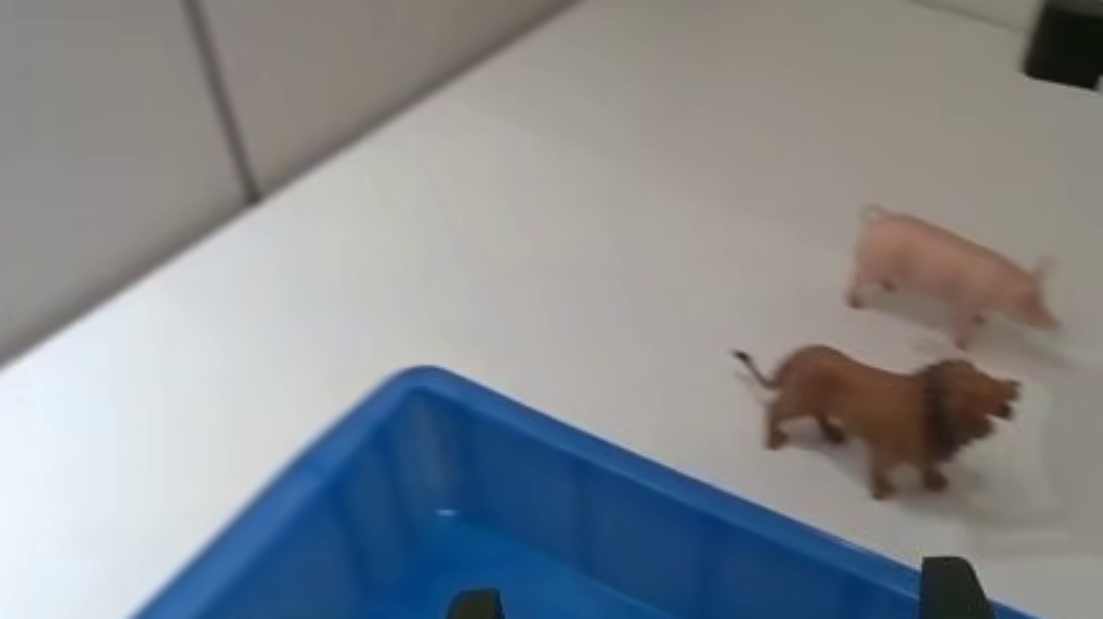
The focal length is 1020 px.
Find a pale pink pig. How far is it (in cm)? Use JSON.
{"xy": [902, 252], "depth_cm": 45.1}
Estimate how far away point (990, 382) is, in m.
0.356
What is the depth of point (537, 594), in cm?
35.7
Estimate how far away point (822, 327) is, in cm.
47.2
